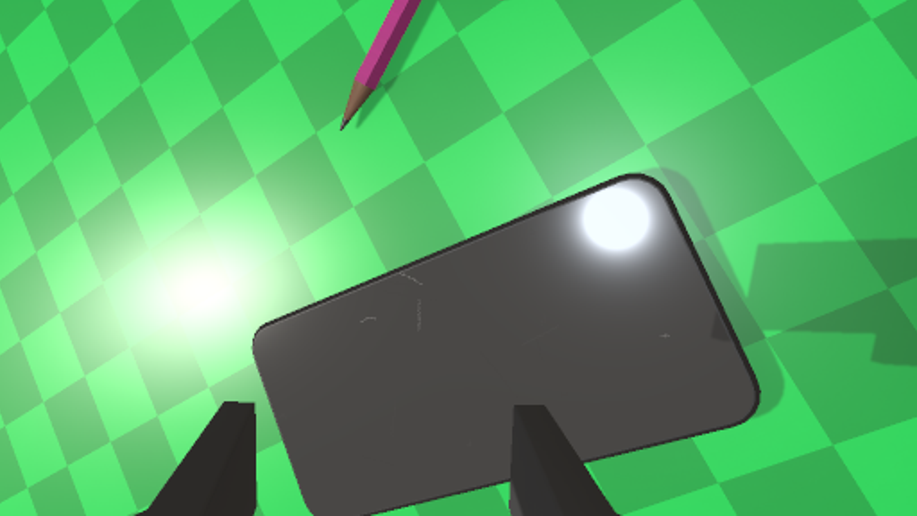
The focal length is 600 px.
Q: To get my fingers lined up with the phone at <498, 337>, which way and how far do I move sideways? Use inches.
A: Roughly 1.4 in to the right for the phone at <498, 337>.
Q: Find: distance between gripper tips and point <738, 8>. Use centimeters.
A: Approximately 14.8 cm.
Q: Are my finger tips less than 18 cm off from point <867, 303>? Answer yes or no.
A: Yes.
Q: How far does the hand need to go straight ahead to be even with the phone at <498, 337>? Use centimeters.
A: That'd be 7.1 cm.
